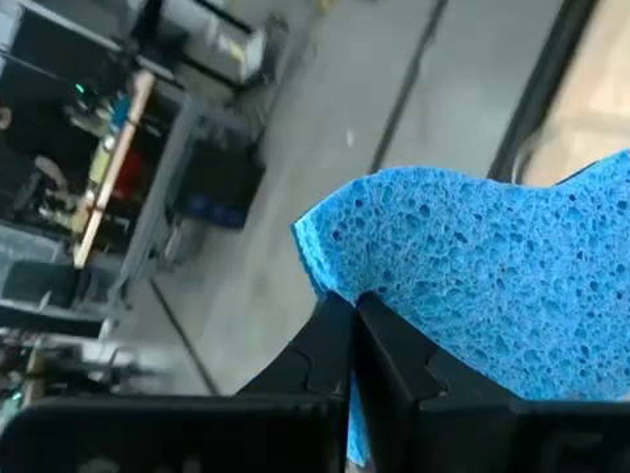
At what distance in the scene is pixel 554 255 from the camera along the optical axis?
4.91 inches

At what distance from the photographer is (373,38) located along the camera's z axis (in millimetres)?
2343

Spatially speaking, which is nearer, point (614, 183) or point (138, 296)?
point (614, 183)

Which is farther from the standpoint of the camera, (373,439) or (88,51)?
(88,51)

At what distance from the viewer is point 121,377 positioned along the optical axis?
3.722 m

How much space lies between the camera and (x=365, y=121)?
2.178 meters

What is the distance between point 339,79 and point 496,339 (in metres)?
2.569

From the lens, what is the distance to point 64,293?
12.207 ft

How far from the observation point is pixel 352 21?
8.489 feet

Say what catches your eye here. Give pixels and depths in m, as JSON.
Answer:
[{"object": "blue sponge", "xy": [505, 277], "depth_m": 0.120}]

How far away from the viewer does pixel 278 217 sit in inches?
101.44

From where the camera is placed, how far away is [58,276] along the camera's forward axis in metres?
3.673

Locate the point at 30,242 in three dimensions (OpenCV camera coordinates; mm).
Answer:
(-2360, 50, 3481)

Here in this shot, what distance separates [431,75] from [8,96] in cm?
276.6

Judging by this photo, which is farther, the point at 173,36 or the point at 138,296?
the point at 138,296

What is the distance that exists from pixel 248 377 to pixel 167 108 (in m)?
1.849

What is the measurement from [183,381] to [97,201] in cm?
136.2

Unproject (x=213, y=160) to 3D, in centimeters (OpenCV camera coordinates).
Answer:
(-65.6, -48.5, 273.8)
